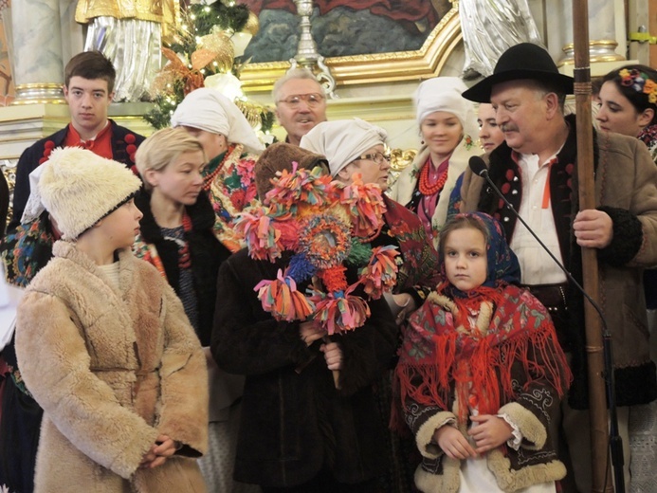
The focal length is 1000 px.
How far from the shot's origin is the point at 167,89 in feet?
23.0

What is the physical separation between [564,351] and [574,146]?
74 cm

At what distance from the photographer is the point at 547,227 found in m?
3.62

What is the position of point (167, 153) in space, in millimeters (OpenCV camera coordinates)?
(-597, -346, 3695)

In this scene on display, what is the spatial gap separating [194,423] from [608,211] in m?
1.55

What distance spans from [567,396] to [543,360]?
36 centimetres

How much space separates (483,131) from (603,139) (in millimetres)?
990

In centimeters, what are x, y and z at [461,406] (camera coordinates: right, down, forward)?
(44, 52, 328)

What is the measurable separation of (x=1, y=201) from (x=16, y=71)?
15.4 feet

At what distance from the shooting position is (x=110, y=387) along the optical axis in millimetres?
3004

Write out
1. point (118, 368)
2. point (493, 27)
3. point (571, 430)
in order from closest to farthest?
point (118, 368)
point (571, 430)
point (493, 27)

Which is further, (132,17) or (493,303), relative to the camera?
(132,17)

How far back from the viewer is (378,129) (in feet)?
12.7

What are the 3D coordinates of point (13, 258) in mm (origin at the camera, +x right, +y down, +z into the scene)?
(-1134, 43, 3596)

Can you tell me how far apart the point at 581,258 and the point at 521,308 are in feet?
1.08

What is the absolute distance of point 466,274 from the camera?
11.0ft

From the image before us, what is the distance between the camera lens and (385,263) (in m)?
3.13

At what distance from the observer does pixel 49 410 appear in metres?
2.92

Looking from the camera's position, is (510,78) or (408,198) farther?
(408,198)

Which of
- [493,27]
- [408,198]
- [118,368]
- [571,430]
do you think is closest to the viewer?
[118,368]

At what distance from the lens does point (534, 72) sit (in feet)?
11.8

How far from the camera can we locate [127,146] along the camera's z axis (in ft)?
15.6

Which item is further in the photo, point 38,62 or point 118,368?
point 38,62
